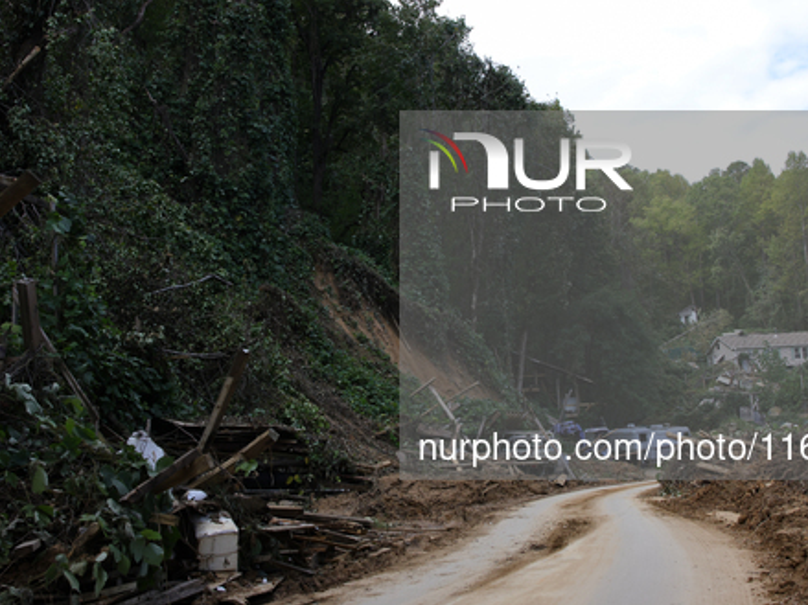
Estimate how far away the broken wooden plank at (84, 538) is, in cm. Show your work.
Edges: (98, 523), (67, 557)
Real size ≈ 35.8 cm
Size in pixels = √((98 - 67)² + (557 - 523)²) = 46 px
Focal length ≈ 740 px
Distance from the camera = focal length · real size / size in pixels = 740 · 35.8 / 46 = 575.9 cm
